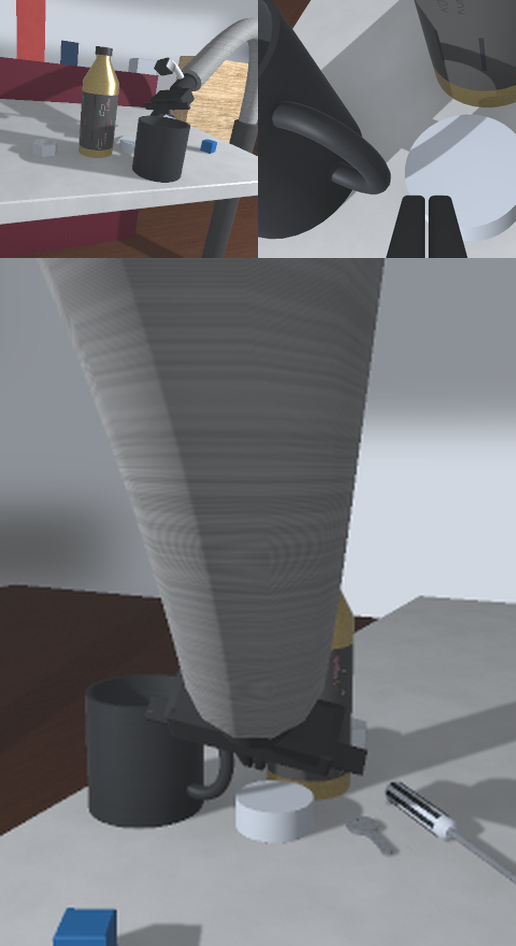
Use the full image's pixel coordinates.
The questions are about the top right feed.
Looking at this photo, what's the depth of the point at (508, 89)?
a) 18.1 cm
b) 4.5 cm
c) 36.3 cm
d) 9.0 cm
a)
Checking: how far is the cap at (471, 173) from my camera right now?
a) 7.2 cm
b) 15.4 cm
b)
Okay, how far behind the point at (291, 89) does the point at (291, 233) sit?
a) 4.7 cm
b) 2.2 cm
a)
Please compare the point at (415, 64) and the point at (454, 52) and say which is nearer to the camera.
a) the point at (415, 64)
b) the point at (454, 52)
b)
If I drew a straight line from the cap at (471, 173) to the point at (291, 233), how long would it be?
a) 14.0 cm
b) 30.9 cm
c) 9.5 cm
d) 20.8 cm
c)
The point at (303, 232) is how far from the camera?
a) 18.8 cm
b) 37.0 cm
a)
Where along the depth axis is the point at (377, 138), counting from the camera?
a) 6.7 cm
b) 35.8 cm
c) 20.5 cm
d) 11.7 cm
c)
